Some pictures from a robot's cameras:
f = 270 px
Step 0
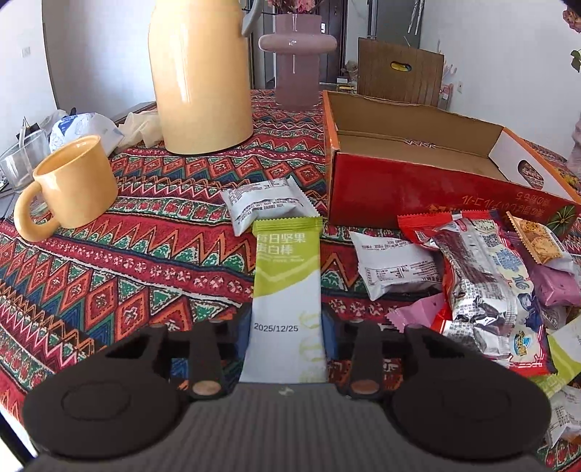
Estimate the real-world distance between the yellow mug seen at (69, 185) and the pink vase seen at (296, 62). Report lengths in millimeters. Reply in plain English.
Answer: Looks like 424 mm.
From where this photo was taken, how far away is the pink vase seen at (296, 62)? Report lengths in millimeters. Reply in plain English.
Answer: It's about 423 mm away.
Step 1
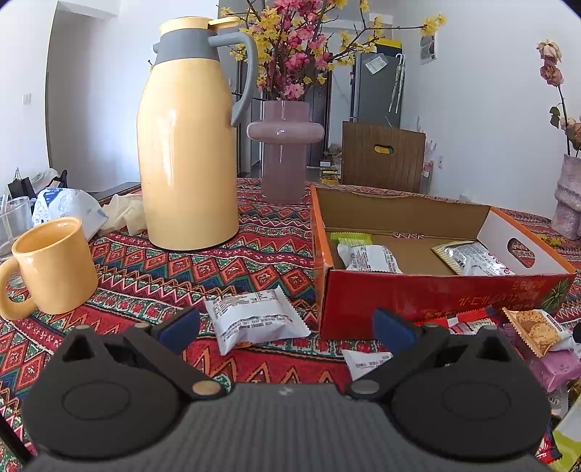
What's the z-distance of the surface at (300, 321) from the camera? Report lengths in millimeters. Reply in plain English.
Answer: It's 212 mm away.
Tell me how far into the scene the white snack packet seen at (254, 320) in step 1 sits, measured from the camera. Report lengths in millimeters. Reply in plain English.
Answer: Estimated at 197 mm.
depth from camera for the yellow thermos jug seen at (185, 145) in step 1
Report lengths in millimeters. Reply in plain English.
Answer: The depth is 286 mm.
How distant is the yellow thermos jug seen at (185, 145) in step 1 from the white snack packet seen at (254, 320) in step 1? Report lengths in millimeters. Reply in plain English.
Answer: 213 mm or so.
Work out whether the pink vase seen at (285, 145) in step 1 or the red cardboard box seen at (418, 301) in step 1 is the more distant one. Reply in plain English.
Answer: Looks like the pink vase.
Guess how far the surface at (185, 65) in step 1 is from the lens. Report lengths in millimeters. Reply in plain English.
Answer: I'd say 254 mm.
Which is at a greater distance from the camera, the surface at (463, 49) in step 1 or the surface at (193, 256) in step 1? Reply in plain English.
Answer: The surface at (463, 49) in step 1 sits farther back.
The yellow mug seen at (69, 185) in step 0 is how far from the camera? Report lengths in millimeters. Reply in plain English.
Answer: Roughly 207 mm from the viewpoint.
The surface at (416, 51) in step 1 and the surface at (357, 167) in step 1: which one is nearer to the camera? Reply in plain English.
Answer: The surface at (357, 167) in step 1, it seems.
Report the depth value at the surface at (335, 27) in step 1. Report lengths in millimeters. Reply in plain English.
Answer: Looks like 3185 mm.
